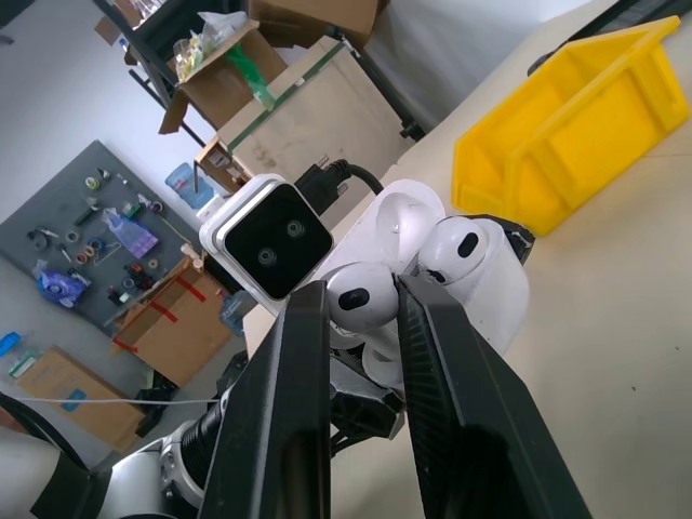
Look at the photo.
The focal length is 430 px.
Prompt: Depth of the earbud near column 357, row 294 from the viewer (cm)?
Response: I'd say 9.6 centimetres.

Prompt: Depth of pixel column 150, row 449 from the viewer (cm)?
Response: I'd say 31.3 centimetres.

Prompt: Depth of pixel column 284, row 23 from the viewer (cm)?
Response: I'd say 106.5 centimetres.

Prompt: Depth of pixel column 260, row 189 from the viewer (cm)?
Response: I'd say 18.2 centimetres.

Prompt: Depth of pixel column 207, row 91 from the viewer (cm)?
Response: I'd say 102.1 centimetres.

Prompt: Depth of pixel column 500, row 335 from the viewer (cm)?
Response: I'd say 12.1 centimetres.

